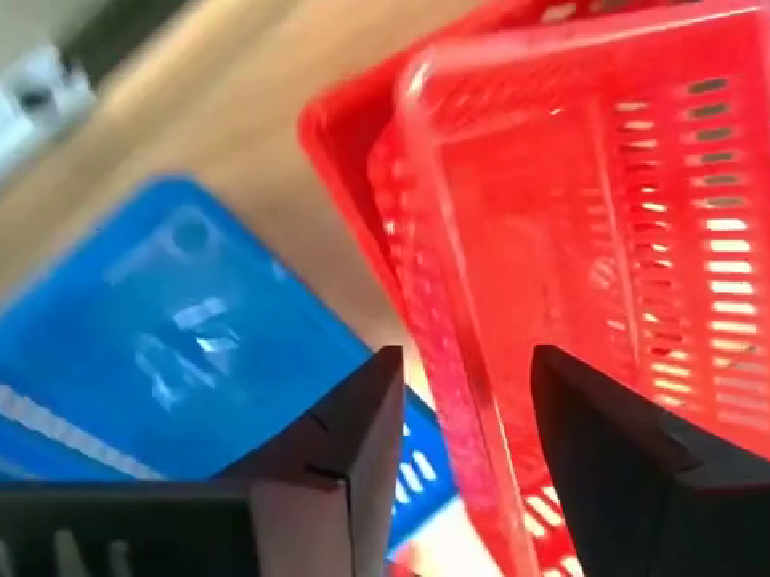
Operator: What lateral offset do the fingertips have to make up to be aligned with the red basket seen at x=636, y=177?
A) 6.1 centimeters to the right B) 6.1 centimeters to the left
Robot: A
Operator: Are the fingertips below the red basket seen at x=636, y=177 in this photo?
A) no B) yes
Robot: B
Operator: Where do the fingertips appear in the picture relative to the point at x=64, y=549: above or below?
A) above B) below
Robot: A
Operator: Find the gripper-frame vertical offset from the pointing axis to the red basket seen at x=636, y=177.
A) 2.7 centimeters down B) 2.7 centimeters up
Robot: B
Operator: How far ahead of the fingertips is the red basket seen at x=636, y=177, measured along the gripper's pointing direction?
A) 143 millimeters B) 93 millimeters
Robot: B
